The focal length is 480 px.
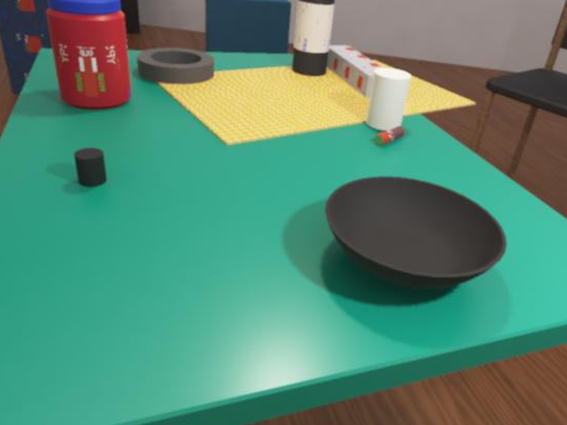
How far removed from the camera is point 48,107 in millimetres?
606

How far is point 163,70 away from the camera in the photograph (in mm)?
700

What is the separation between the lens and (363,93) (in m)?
0.74

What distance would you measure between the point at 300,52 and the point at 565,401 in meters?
0.92

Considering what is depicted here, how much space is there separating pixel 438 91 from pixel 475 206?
0.46 metres

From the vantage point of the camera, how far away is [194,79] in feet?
2.35

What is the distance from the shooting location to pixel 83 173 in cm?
44.5

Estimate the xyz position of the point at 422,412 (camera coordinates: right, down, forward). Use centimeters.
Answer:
(28.4, 40.5, 96.3)

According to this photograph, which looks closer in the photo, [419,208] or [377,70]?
[419,208]

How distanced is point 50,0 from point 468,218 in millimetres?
506

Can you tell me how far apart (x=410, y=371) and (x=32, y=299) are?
0.25m

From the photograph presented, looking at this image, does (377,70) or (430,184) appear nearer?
(430,184)

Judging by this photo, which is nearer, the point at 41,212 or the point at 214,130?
the point at 41,212

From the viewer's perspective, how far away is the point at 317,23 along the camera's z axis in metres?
0.76

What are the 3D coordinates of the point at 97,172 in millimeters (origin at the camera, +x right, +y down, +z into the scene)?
(-167, -37, 448)

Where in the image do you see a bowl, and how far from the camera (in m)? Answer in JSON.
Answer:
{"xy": [414, 232], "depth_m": 0.419}

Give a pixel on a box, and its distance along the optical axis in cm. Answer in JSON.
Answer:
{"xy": [352, 67], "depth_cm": 76.7}

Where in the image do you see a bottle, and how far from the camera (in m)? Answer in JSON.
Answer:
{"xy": [316, 5], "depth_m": 0.747}

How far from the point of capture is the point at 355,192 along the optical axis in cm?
41.8

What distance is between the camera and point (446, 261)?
15.18 inches
